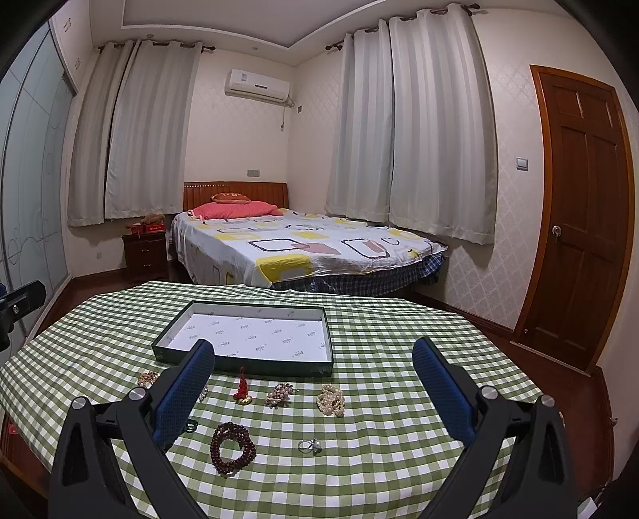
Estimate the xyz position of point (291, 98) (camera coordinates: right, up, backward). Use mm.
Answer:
(-268, 2410, -2734)

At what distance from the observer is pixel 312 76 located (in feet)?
7.939

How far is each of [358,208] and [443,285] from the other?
100.7cm

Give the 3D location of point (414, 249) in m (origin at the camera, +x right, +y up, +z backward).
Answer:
(0.650, 0.157, -1.448)

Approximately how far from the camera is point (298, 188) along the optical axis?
3002 mm

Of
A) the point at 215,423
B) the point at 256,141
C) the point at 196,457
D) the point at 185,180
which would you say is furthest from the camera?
the point at 256,141

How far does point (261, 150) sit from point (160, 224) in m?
1.596

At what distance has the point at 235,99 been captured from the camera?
7.723 ft

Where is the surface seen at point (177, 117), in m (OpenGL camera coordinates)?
(-1.433, 1.680, -1.947)

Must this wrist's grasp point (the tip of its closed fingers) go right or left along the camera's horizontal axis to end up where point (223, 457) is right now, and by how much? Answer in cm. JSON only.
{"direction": "left", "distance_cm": 10.9}

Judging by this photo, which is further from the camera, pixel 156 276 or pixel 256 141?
pixel 256 141

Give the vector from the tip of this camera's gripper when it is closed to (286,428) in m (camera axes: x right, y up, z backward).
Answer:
(-0.034, -0.172, -0.153)

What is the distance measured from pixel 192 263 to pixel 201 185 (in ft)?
4.275

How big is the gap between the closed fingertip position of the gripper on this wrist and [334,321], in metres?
0.463

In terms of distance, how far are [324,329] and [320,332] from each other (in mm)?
23

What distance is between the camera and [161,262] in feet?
6.856

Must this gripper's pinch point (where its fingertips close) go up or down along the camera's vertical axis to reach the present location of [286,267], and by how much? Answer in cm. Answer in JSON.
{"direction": "up", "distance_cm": 6.1}

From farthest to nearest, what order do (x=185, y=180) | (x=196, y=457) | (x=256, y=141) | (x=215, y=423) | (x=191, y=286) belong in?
1. (x=256, y=141)
2. (x=185, y=180)
3. (x=191, y=286)
4. (x=215, y=423)
5. (x=196, y=457)

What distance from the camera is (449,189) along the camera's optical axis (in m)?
1.467

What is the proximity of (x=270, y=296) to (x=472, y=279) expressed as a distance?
1.501 m

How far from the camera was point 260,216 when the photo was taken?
93.10 inches

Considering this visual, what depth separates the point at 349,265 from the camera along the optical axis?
1.054 meters

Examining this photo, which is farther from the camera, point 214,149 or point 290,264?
point 214,149

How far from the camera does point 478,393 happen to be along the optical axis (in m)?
0.064

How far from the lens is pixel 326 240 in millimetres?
1263

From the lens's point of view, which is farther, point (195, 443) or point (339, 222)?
point (339, 222)

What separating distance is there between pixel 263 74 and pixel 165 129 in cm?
149.0
